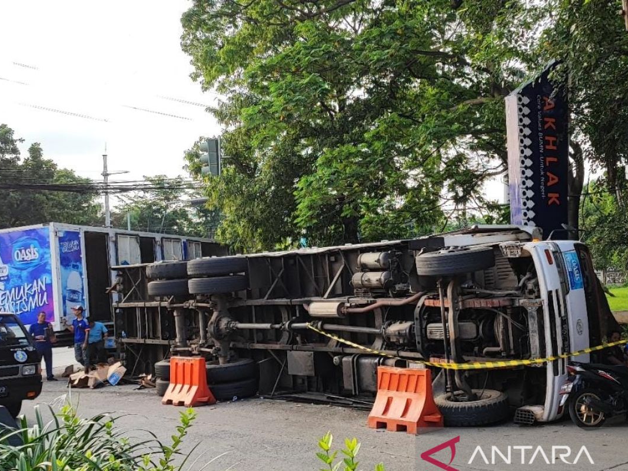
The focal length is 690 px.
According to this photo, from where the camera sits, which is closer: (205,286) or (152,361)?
(205,286)

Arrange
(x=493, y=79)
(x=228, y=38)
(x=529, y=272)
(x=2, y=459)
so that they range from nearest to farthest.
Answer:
(x=2, y=459) → (x=529, y=272) → (x=493, y=79) → (x=228, y=38)

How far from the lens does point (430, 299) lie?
29.0 ft

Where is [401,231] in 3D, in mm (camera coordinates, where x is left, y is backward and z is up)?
(-2087, -16472, 91)

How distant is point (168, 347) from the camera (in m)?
14.1

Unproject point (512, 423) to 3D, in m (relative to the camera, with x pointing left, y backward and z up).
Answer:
(-2.32, -8.11, -2.20)

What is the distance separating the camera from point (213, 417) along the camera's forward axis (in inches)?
387

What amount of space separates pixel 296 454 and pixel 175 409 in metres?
4.04

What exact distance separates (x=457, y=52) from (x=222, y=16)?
6749 mm

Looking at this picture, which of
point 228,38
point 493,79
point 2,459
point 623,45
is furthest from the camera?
point 228,38

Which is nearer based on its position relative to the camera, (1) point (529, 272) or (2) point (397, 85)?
(1) point (529, 272)

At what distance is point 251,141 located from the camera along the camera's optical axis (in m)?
18.4

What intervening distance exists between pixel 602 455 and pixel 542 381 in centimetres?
187

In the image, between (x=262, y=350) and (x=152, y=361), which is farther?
(x=152, y=361)

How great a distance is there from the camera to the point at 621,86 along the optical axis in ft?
33.7

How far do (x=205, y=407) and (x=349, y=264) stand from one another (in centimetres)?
317

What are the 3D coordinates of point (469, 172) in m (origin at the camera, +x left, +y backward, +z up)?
(-3.49, -15.52, 1.42)

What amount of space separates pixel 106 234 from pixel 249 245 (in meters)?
5.33

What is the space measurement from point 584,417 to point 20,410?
28.3 feet

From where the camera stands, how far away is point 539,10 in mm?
10500

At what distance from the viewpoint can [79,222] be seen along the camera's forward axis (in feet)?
147

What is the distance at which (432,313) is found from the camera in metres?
9.02

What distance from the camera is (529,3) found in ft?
35.1
